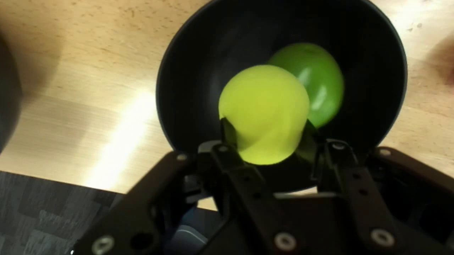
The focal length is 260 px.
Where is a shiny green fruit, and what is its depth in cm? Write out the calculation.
Location: (325, 81)
Edge pixels: (289, 45), (338, 111)
Size in pixels = sqrt((338 - 289)^2 + (111 - 45)^2) = 82 px
True size ≈ 6.1 cm
Distance = focal length * true size / size in pixels = 260 * 6.1 / 82 = 19.3 cm
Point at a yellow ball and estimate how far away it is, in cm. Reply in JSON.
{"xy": [264, 102], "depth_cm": 14.9}
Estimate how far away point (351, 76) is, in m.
0.208
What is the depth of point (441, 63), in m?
0.223
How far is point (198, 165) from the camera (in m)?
0.120
